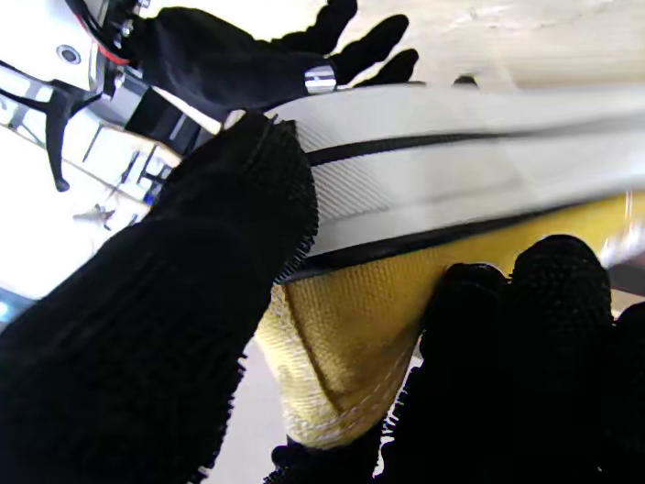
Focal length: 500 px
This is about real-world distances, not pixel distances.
As the crow flies, pixel 298,312 to pixel 157,241 is 44 mm.
As the crow flies, pixel 203,183 to pixel 448,254 is 66 mm.
As the crow flies, pixel 235,168 to pixel 247,170 is 2 mm.
The camera sees pixel 448,254 at a depth of 122 mm.
